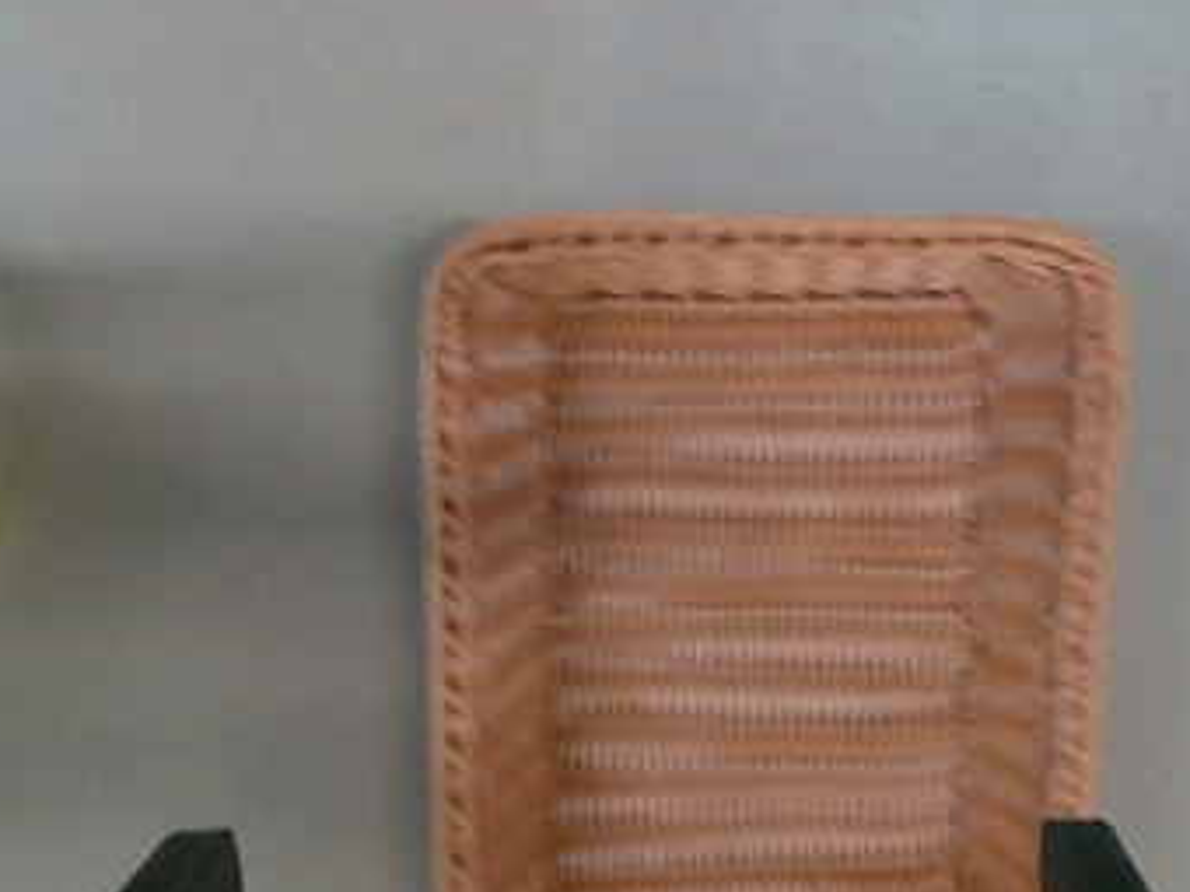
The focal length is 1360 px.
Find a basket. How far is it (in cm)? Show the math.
Position in the image: (446, 666)
Opposite edges: (427, 651), (1095, 662)
Size in the image = sqrt((1095 - 427)^2 + (662 - 651)^2) = 668 px
Physical size ≈ 24.7 cm
Distance = focal length * physical size / size in the image = 1360 * 24.7 / 668 = 50.3 cm
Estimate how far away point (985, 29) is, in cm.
51.6
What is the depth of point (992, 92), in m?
0.520
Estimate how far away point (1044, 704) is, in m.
0.511
